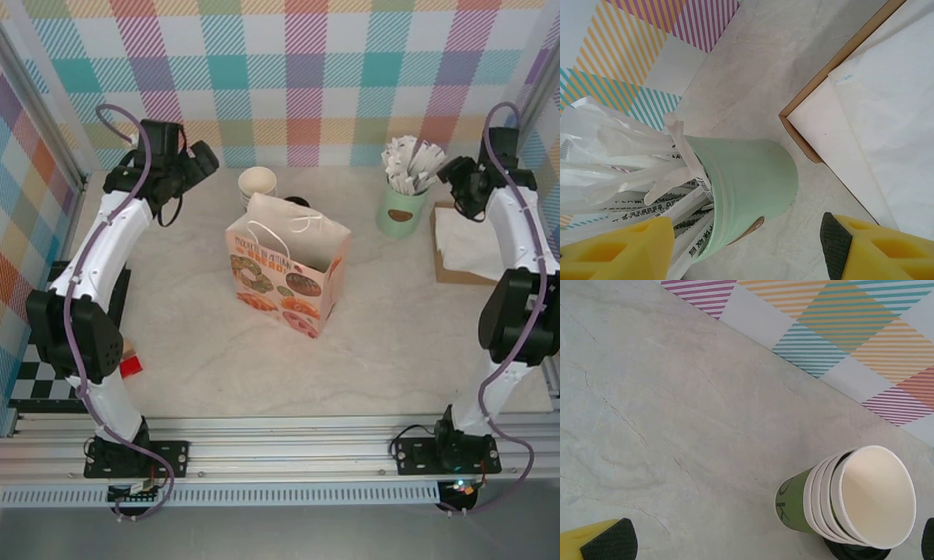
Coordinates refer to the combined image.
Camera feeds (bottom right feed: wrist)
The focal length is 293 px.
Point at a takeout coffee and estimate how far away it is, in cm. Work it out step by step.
Position in the image: (862, 554)
Opposite edges: (830, 550), (884, 559)
Size in the image = √((884 - 830)² + (559 - 550)²) = 55 px
Real size ≈ 6.7 cm
Depth = focal length × real size / size in the image = 293 × 6.7 / 55 = 35.7 cm
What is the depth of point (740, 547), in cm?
34.0
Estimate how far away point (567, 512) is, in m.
0.279
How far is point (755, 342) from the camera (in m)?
0.436
